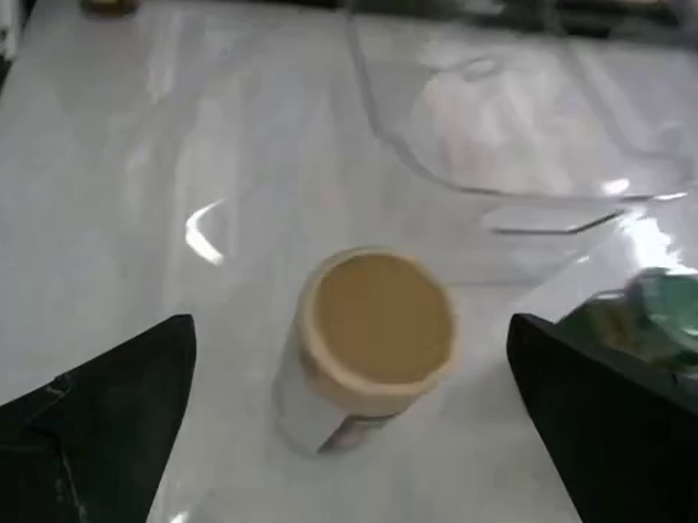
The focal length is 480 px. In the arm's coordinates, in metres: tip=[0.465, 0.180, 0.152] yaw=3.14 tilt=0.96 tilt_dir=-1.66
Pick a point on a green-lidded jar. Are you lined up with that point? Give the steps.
Green-lidded jar: pixel (668, 320)
Where the gripper would land if lowered straight down: (298, 472)
Error right in the picture ≈ 0.144 m
Error up in the picture ≈ 0.042 m
Picture right, in the arm's axes = (cos(yaw), sin(yaw)) = (cos(3.14), sin(3.14)) = (-1.000, 0.002)
Picture up, in the arm's axes = (-sin(yaw), cos(yaw)) = (-0.002, -1.000)
Move = error right × picture right + error up × picture up = 0.144 × (-1.000, 0.002) + 0.042 × (-0.002, -1.000) = (-0.144, -0.042) m
New position = tip + move = (0.465, 0.180) + (-0.144, -0.042) = (0.321, 0.138) m
Distance to move = √((-0.144)² + (-0.042)²) = 0.150 m
Lined up (within 0.02 m)? 0.150 ≥ 0.02, so no
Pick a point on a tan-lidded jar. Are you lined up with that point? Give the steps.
Tan-lidded jar: pixel (371, 334)
Where the gripper would land if lowered straight down: (298, 472)
Error right in the picture ≈ 0.014 m
Error up in the picture ≈ 0.024 m
Picture right, in the arm's axes = (cos(yaw), sin(yaw)) = (cos(3.14), sin(3.14)) = (-1.000, 0.002)
Picture up, in the arm's axes = (-sin(yaw), cos(yaw)) = (-0.002, -1.000)
Move = error right × picture right + error up × picture up = 0.014 × (-1.000, 0.002) + 0.024 × (-0.002, -1.000) = (-0.014, -0.024) m
New position = tip + move = (0.465, 0.180) + (-0.014, -0.024) = (0.451, 0.156) m
Distance to move = √((-0.014)² + (-0.024)²) = 0.028 m
Lined up (within 0.02 m)? 0.028 ≥ 0.02, so no
